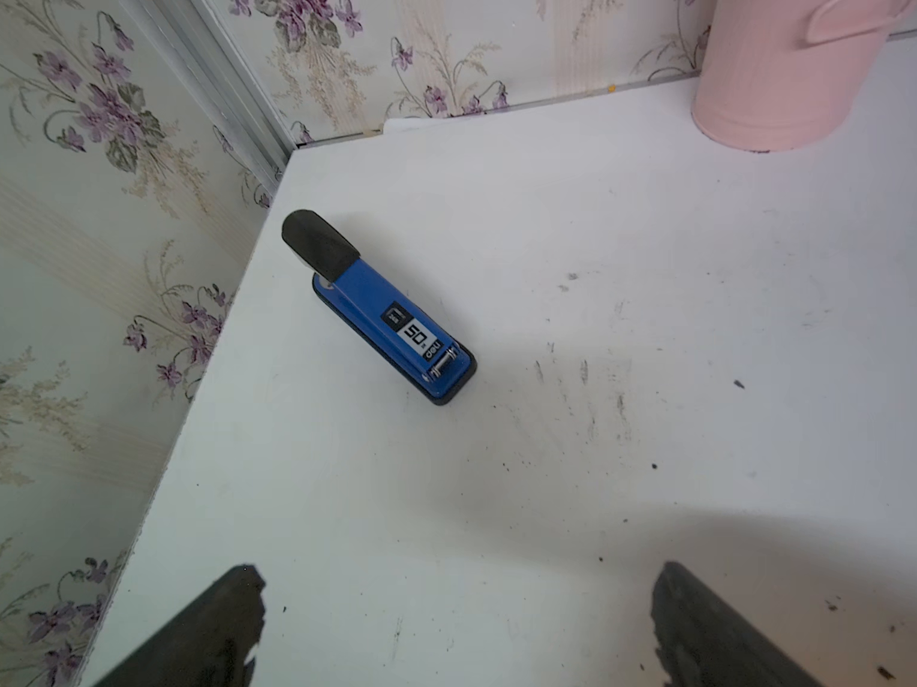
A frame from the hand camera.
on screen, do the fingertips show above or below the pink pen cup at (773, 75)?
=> below
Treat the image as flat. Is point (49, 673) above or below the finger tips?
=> below
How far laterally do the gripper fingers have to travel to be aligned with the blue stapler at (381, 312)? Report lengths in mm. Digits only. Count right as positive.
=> -44
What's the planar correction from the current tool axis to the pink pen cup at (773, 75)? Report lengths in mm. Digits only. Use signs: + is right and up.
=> [178, 117]
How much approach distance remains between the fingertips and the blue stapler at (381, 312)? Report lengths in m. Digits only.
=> 0.154
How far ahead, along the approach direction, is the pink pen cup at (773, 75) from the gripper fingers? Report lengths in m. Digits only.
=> 0.206
